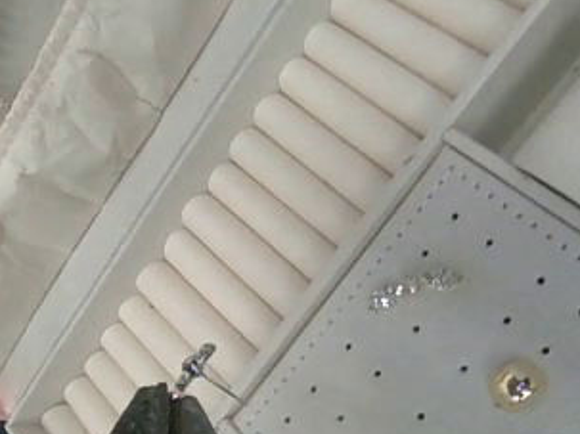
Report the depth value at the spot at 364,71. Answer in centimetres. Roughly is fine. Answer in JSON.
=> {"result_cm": 24}
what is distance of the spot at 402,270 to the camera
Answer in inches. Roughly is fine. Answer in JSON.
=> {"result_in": 8}
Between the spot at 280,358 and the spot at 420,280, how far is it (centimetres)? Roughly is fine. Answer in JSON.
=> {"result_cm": 5}
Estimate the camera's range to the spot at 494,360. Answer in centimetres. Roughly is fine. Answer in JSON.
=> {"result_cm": 19}
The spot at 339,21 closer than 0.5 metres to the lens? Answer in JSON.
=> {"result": true}
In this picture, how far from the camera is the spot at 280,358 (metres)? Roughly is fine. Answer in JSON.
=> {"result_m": 0.22}
